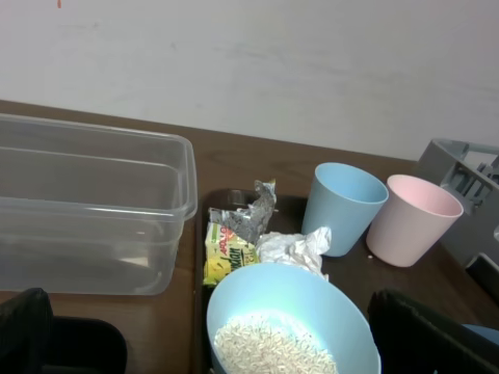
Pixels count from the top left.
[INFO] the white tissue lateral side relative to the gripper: right
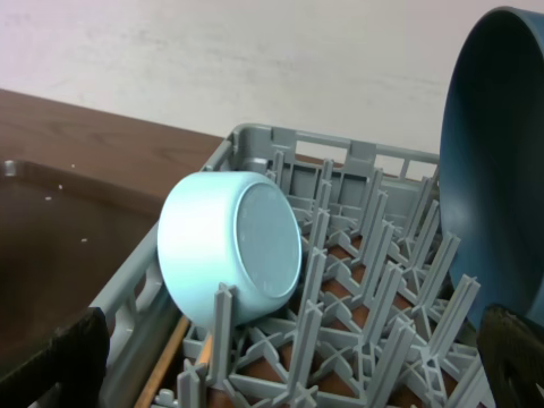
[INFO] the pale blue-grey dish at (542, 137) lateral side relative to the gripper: right
